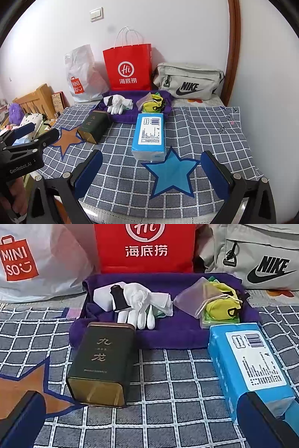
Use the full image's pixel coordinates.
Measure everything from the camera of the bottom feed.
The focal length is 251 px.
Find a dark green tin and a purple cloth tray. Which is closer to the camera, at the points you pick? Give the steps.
Dark green tin: pixel (103, 364), depth: about 33.5 cm
Purple cloth tray: pixel (170, 337), depth: about 42.6 cm
Depths: 33.5 < 42.6
Closer to the camera: dark green tin
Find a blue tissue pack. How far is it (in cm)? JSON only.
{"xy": [253, 368], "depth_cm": 32.6}
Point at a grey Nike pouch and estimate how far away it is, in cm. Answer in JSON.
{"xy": [262, 254], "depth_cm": 54.1}
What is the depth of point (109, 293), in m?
0.501
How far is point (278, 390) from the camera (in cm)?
29.5
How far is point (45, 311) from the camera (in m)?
0.532
